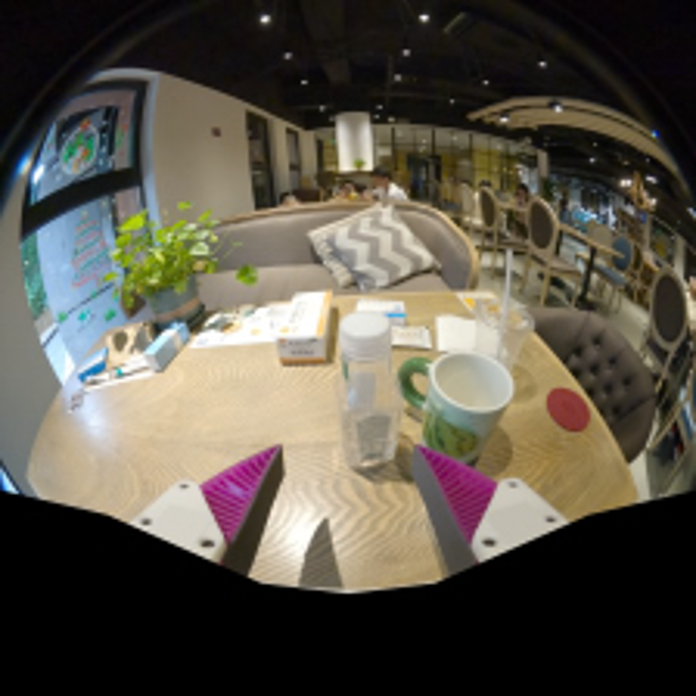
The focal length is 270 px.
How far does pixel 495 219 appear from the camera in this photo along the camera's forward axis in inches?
87.41

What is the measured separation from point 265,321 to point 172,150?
6.627 ft

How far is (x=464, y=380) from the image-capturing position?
0.279 m

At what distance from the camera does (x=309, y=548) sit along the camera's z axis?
19.8cm

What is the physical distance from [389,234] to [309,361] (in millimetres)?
962

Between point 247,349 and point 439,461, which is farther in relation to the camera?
point 247,349

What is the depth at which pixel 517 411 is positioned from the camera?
0.312 m

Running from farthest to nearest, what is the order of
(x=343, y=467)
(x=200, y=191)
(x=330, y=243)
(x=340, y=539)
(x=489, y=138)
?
(x=489, y=138) > (x=200, y=191) > (x=330, y=243) > (x=343, y=467) > (x=340, y=539)

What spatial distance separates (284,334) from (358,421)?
222 mm

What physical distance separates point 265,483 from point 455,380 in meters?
0.229

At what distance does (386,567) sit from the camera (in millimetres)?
178

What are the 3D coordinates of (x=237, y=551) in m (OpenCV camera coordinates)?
(-0.039, 0.072, 0.068)

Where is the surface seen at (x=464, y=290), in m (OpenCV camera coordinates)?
(0.486, -0.237, 1.051)

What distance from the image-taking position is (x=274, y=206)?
4.027 meters

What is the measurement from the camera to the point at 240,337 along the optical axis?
501 millimetres

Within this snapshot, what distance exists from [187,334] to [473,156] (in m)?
6.711

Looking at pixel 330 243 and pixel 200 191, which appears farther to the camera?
pixel 200 191

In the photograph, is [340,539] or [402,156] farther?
[402,156]

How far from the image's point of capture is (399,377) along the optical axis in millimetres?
308

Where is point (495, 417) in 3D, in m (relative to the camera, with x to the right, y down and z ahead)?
(0.132, 0.063, 0.212)

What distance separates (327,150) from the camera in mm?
5192

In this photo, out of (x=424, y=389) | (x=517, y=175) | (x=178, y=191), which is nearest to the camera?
(x=424, y=389)

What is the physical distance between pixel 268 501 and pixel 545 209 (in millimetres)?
2458
